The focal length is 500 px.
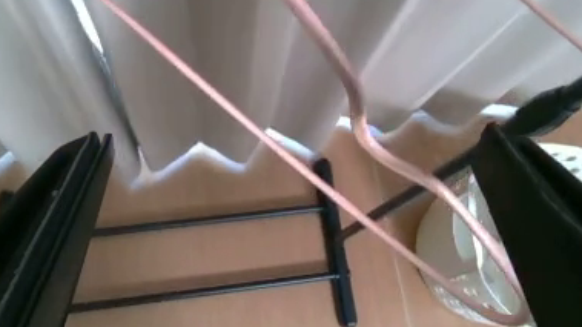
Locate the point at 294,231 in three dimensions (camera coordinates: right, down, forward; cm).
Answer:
(0.5, 16.5, 123.4)

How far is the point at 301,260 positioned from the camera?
1.21 m

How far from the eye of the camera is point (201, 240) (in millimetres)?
1190

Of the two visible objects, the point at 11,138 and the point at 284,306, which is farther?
the point at 284,306

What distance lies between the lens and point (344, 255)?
120.6cm

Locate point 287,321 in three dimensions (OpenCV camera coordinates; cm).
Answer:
(-0.9, 36.7, 116.4)

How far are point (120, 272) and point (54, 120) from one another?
1.314 ft

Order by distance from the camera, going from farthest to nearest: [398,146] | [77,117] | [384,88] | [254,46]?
1. [398,146]
2. [384,88]
3. [77,117]
4. [254,46]

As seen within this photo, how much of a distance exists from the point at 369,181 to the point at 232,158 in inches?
14.00

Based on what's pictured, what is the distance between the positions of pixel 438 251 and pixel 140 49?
0.73 m

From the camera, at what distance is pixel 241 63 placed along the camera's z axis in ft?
2.67

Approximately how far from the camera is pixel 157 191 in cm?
121.0

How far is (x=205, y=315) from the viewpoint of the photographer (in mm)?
1136

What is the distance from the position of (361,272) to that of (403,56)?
1.751 feet

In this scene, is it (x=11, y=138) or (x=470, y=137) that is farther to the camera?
(x=470, y=137)

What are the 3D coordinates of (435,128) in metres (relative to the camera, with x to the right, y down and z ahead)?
(0.386, -0.096, 1.382)

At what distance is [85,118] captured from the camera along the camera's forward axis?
2.968ft

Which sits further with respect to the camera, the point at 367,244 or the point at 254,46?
the point at 367,244

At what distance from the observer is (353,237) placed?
125.4 centimetres

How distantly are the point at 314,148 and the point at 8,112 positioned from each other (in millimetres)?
710

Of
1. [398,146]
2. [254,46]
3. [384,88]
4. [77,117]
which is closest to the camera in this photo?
[254,46]

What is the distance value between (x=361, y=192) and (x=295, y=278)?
0.28 m

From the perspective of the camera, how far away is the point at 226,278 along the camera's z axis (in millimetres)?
1170
